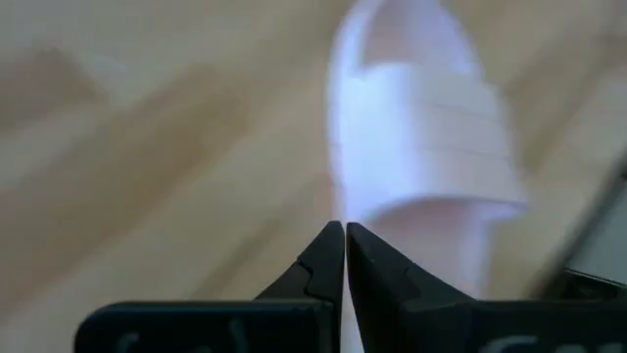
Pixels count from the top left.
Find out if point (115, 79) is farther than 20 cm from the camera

no

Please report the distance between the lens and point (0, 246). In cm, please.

That's 13 cm.

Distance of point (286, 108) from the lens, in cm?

That's 18 cm.

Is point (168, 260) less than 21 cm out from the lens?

yes

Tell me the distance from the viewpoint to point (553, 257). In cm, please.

27 cm, roughly.

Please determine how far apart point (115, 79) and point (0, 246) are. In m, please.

Best guess: 0.09 m.

